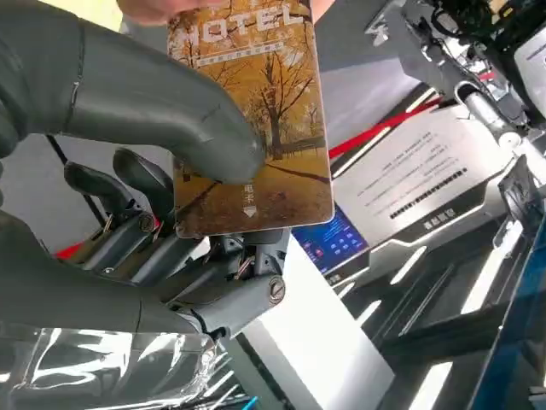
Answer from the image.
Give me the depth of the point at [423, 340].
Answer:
Around 407.2 centimetres
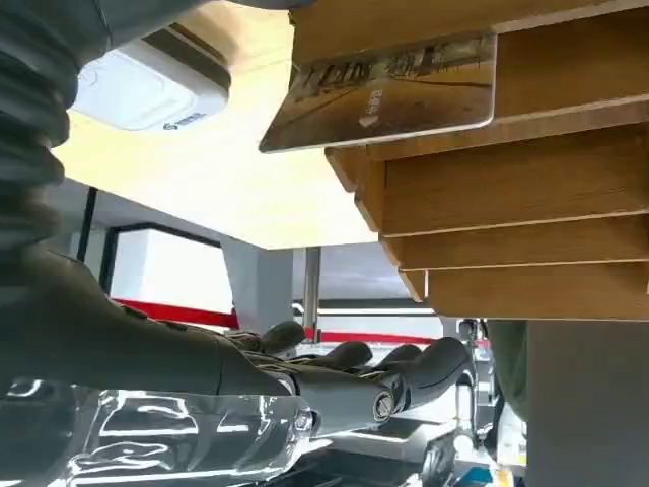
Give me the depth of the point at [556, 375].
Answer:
Around 26.3 centimetres
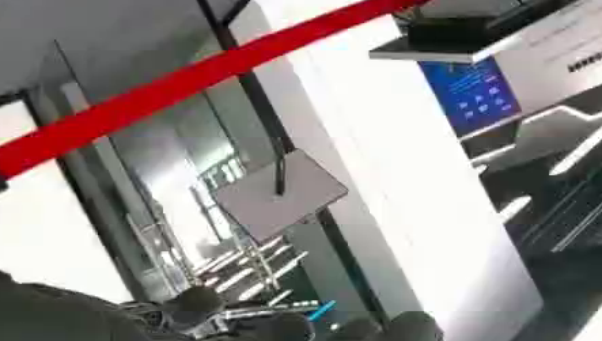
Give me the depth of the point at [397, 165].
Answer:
Around 375.3 centimetres
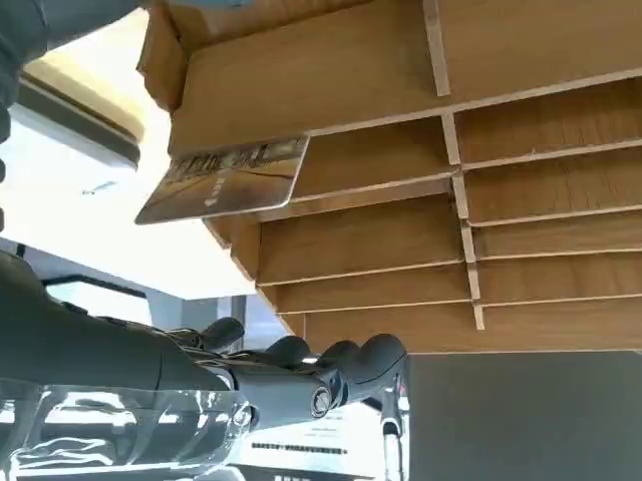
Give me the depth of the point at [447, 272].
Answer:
Around 20.9 centimetres
